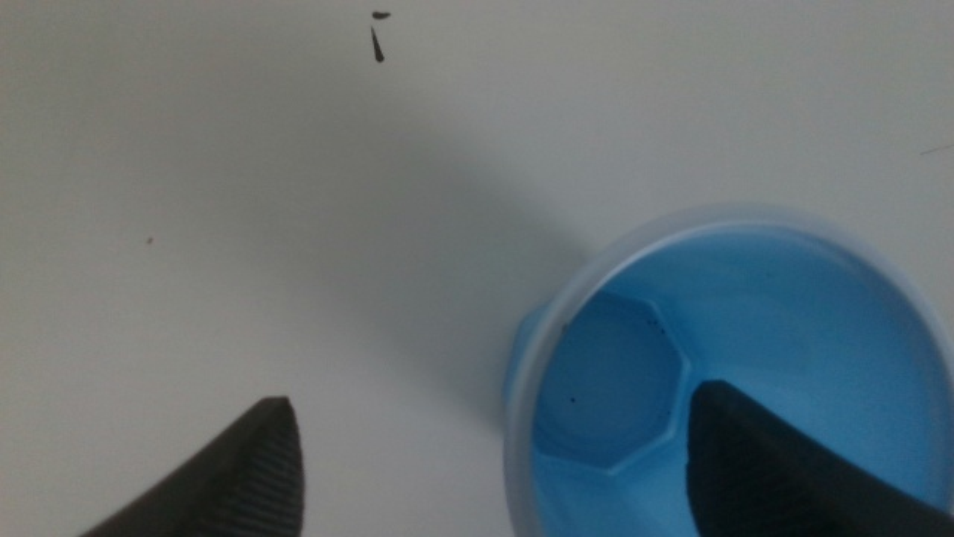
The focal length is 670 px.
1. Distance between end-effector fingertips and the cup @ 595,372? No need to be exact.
The fingertips are 7 cm from the cup @ 595,372.
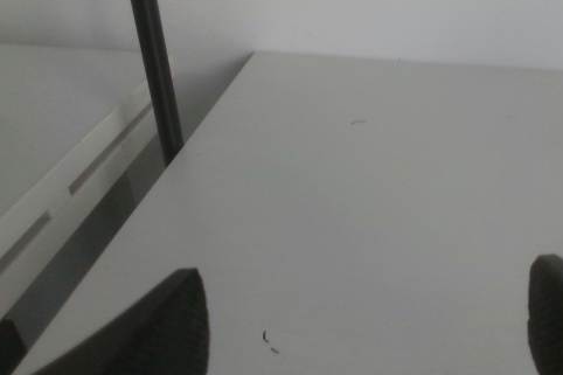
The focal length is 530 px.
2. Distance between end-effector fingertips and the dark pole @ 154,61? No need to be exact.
The fingertips are 34 cm from the dark pole @ 154,61.
